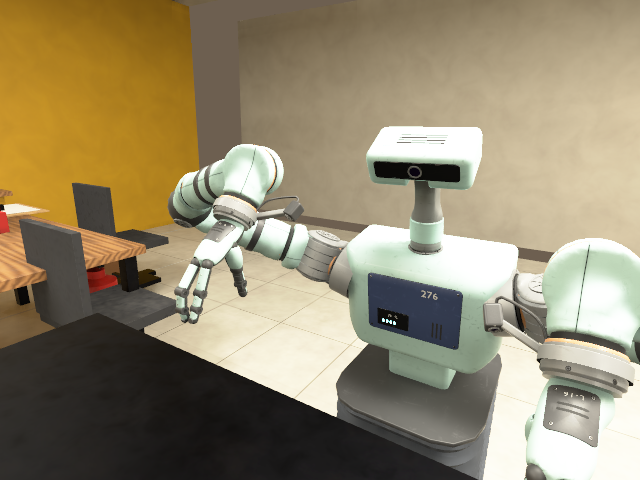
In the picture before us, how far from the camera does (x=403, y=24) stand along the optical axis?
5297 mm

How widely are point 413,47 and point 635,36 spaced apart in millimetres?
2424

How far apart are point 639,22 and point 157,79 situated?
5.82m

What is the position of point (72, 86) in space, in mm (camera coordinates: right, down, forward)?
(-2917, -1809, 4581)

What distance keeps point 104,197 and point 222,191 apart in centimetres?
280.3

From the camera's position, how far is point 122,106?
16.817ft

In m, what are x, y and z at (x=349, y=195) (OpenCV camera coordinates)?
(0.478, -0.721, 6.300)

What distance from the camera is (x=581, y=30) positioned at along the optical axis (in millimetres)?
4326

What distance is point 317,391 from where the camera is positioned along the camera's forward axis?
219.9 cm

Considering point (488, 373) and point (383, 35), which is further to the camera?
point (383, 35)

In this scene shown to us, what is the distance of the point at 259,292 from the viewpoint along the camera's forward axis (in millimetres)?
3542

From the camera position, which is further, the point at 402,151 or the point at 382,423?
the point at 382,423

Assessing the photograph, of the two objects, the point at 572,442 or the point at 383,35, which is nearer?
the point at 572,442

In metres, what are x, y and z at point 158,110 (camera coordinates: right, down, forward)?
(-2.319, -1.859, 5.580)

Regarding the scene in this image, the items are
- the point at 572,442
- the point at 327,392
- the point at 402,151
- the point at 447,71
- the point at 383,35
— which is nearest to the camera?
the point at 572,442

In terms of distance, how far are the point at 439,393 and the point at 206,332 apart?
2.28 m

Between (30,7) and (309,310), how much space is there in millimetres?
4361

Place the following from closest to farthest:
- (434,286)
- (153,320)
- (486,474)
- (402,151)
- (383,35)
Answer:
(402,151) → (434,286) → (486,474) → (153,320) → (383,35)

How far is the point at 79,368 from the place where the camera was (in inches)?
36.36

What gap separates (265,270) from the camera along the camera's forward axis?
410.8 cm

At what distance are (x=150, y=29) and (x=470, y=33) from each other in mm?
4231

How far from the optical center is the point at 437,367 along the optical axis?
844mm

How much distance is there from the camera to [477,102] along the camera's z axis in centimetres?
502.8
